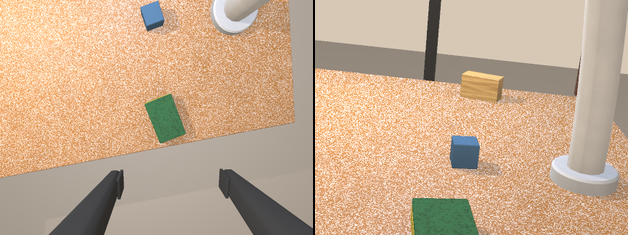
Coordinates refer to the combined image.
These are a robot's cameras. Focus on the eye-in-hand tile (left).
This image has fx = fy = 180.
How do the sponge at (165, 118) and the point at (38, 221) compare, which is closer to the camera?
sponge at (165, 118)
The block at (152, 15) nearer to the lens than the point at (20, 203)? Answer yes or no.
Yes.
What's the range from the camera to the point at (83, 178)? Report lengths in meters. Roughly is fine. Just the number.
1.17
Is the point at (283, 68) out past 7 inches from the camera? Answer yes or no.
Yes.
